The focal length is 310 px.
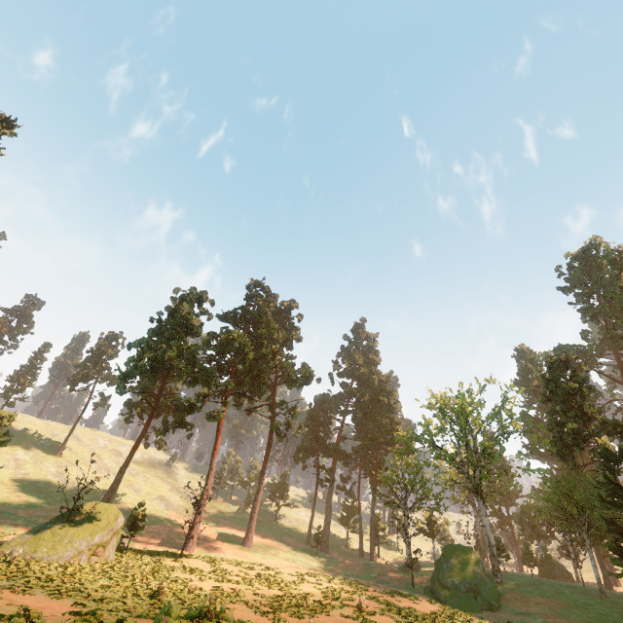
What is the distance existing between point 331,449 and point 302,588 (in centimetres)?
3204

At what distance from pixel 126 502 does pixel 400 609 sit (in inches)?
1688

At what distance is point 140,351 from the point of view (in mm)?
36781

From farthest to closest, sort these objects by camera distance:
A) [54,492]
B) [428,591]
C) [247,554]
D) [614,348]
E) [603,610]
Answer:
[614,348], [54,492], [247,554], [428,591], [603,610]

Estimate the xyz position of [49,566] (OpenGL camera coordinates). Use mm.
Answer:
(-15383, -14926, -18266)

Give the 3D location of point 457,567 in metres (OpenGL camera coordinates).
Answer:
(15.27, -26.81, -32.69)

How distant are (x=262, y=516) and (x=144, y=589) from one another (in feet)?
158

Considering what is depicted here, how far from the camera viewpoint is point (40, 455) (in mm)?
52188

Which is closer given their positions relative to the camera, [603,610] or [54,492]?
[603,610]

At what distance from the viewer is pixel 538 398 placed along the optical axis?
200 feet

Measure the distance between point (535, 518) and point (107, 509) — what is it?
5670 centimetres

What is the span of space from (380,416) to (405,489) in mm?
12683

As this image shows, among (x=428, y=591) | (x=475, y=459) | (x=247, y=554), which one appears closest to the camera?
(x=428, y=591)

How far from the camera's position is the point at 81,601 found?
46.8ft

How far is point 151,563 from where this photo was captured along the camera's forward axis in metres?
23.2

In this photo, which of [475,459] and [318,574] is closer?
[318,574]

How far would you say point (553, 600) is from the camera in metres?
29.3

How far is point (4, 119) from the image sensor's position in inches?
1242

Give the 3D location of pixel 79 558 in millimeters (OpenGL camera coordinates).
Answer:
(-15058, -16005, -20203)

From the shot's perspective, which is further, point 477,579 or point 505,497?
point 505,497

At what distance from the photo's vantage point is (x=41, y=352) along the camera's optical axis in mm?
64438

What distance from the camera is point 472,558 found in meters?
33.4

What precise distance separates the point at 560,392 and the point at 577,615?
2074cm
